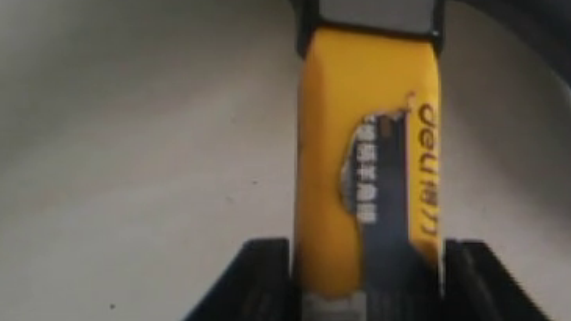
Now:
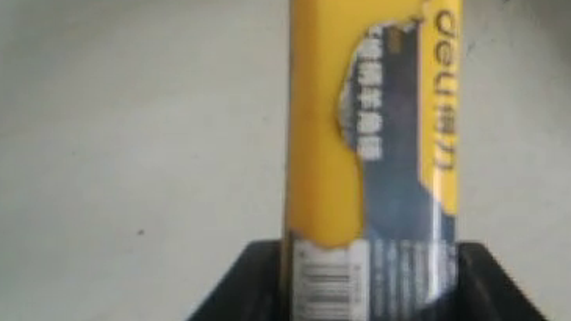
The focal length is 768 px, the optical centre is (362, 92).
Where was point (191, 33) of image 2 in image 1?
[168, 127]
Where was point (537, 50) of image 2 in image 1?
[458, 137]
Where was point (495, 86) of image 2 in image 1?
hidden
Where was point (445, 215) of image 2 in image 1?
moved
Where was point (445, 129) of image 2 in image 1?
moved
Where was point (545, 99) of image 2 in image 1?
[466, 177]
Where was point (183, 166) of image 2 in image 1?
[157, 244]
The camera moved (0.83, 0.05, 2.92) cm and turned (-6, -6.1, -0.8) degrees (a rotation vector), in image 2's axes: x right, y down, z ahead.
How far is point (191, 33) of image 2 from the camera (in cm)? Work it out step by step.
Match in image 1: (168, 127)
Lens distortion: small
Corrected for the turn = (168, 127) rotated by (6, 6.1, 0.8) degrees = (253, 44)
Parallax in x = 253 - 191 = 62 px
Pixels from centre = 253 - 362 = -109 px
Depth = (focal length · move right - pixels from centre · move ahead) / parallax = (768 · 0.83 - (-109) · 2.92) / 62 = (637.44 - (-318.28)) / 62 = 955.72 / 62 = 15.4 cm
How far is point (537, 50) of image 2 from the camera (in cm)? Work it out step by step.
Match in image 1: (458, 137)
Lens distortion: small
Corrected for the turn = (458, 137) rotated by (6, 6.1, 0.8) degrees = (542, 58)
Parallax in y = 58 - 50 = 8 px, too small to triangulate
Depth ≈ 16.1 cm
